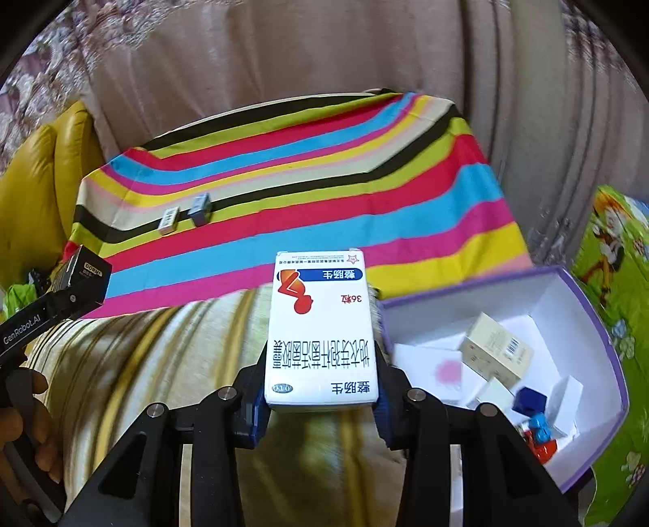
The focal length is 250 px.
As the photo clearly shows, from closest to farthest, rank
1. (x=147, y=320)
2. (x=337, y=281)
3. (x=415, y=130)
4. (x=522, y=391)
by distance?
(x=337, y=281) → (x=147, y=320) → (x=522, y=391) → (x=415, y=130)

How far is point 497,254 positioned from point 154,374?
0.37m

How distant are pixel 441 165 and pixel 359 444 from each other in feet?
1.33

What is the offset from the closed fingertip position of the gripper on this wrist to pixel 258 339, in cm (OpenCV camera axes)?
(-4.0, 0.1, 2.2)

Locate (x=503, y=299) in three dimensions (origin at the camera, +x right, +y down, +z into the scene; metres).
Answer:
(0.246, 0.026, 0.268)

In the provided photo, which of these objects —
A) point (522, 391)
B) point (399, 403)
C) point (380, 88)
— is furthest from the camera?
point (380, 88)

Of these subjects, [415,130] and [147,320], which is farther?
[415,130]

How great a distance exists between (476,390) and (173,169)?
2.749ft

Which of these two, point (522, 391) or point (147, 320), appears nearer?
point (147, 320)

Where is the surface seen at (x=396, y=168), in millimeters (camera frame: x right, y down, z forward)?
(139, -203, 408)

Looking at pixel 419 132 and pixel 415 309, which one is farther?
pixel 419 132

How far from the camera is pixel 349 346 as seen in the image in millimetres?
88

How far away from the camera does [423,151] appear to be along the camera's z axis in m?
0.38

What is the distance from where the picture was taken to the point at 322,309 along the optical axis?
97 millimetres

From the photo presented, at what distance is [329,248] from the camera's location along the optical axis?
306 millimetres

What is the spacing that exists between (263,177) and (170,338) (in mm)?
423

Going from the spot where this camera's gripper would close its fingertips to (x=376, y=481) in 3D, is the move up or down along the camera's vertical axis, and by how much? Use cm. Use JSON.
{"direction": "down", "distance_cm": 6.4}

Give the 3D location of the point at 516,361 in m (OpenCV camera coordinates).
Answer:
(0.238, 0.098, 0.221)

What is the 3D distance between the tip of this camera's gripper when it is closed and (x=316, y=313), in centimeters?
4.1

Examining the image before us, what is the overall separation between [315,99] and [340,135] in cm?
14.4

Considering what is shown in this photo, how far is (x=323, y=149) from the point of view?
0.55 metres

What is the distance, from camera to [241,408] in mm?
71

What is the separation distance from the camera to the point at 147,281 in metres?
0.31

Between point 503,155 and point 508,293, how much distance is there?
0.54 m

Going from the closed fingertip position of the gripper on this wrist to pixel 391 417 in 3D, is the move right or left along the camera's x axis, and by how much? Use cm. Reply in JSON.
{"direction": "right", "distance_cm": 2.1}

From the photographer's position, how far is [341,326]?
9.3 cm

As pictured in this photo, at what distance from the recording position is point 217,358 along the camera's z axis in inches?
5.52
